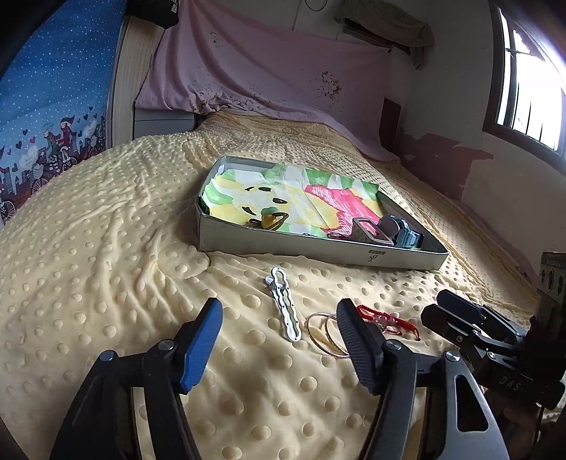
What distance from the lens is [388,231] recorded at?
24.8cm

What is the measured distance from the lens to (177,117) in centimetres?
100.7

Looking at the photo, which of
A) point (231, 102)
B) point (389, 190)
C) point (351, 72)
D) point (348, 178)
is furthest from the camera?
point (351, 72)

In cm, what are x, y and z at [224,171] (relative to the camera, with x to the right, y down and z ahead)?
(-10.0, -13.7, 37.1)

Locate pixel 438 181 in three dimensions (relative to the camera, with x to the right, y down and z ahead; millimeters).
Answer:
(1010, -414, 1063)

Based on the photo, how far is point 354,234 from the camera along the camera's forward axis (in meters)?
0.26

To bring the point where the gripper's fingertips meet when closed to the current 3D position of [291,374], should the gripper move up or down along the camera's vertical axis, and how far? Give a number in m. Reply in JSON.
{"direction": "down", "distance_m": 0.042}

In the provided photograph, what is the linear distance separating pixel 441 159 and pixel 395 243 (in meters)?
1.29

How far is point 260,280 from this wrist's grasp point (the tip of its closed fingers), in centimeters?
4.0

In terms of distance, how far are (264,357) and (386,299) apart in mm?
157

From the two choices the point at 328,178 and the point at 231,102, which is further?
the point at 231,102

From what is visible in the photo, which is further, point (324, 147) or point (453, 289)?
point (324, 147)

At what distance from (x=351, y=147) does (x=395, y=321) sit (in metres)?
1.13

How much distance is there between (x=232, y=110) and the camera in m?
1.05

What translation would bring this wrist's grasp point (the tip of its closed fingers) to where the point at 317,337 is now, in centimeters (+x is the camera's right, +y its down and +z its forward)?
(2.7, 2.9, 1.2)

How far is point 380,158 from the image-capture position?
1247 millimetres

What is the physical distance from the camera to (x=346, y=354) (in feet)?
0.44

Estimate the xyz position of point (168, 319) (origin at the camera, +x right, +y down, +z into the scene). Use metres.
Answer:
(-0.070, 0.046, 0.120)

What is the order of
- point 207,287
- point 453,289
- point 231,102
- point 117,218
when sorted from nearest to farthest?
point 207,287 < point 117,218 < point 453,289 < point 231,102

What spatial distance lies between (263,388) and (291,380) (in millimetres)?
18

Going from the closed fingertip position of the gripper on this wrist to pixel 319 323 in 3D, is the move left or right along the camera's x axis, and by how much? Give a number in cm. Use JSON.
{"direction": "right", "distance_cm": 3.0}

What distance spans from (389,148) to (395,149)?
8.0 cm

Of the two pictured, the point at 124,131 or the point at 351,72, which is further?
the point at 351,72

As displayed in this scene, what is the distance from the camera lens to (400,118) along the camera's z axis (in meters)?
1.38

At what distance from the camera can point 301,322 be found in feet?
0.49

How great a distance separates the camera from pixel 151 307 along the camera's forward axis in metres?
0.13

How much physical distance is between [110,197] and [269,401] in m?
0.29
